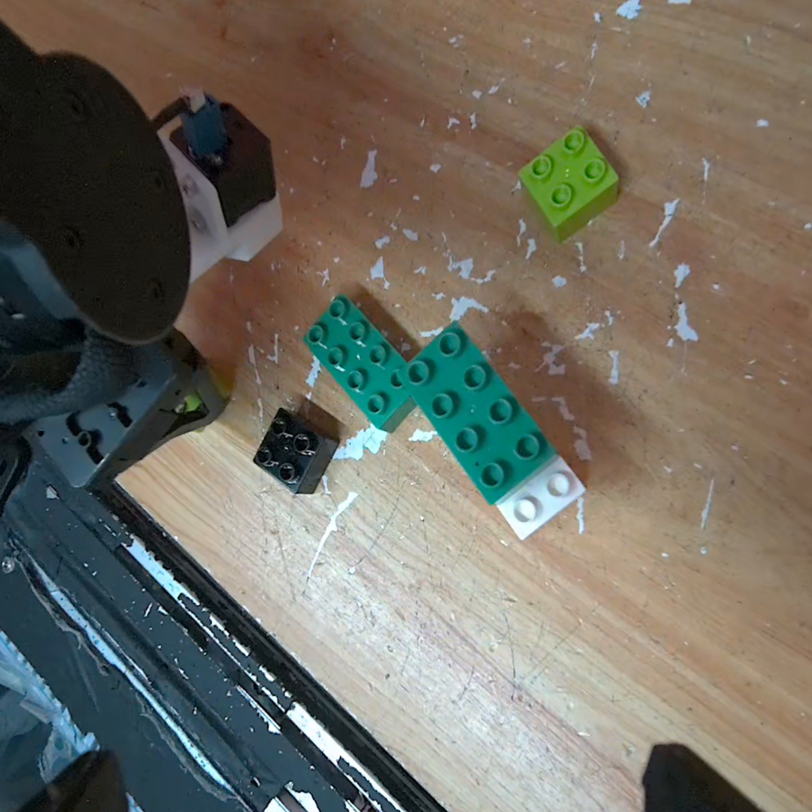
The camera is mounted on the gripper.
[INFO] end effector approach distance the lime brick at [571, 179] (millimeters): 209
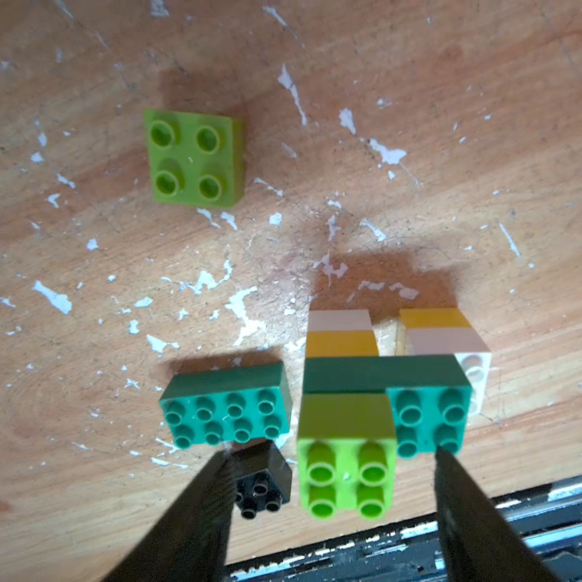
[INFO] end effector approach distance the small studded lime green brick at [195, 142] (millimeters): 65
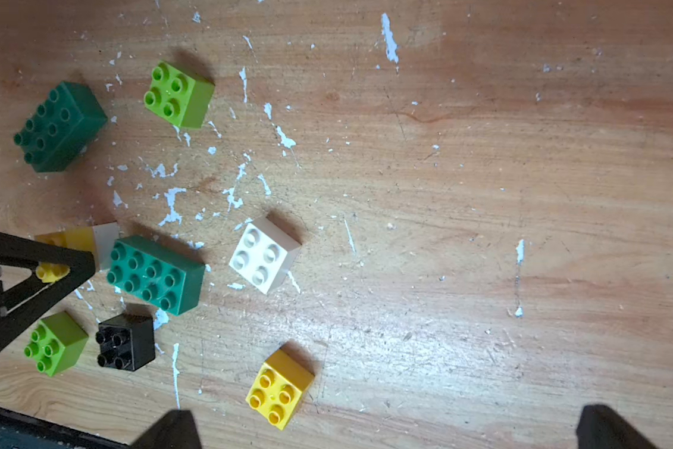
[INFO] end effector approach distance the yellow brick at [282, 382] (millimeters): 120
